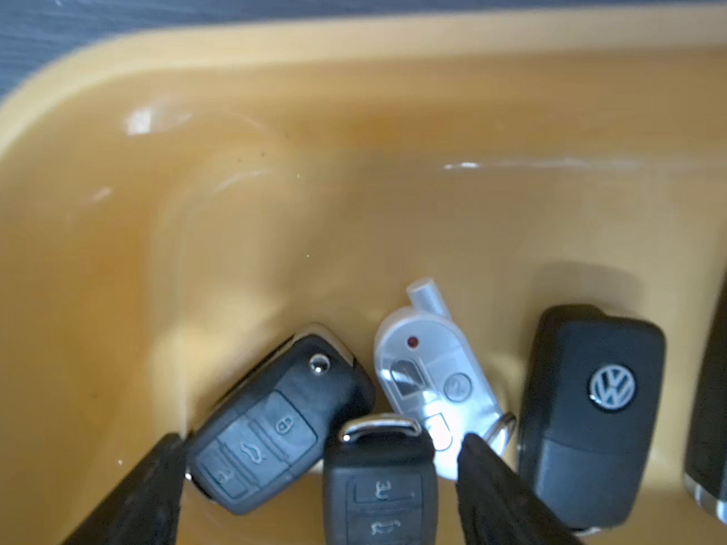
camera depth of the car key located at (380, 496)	0.10 meters
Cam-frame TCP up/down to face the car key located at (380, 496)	down
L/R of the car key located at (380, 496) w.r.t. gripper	right
